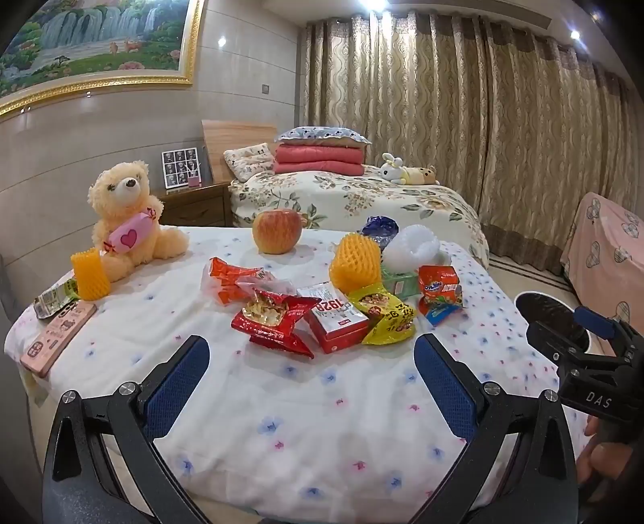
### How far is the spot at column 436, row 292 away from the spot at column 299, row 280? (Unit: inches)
~7.6 inches

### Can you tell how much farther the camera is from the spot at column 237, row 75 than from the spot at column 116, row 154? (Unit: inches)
Approximately 19.4 inches.

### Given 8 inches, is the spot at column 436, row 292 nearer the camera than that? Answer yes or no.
No.

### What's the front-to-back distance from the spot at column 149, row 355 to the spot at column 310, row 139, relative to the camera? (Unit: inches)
46.6 inches more distance.

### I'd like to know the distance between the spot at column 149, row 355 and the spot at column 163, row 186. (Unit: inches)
The distance is about 59.4 inches.

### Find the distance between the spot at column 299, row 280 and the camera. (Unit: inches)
Estimated at 14.3 inches.

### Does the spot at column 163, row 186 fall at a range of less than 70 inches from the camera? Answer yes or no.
Yes.

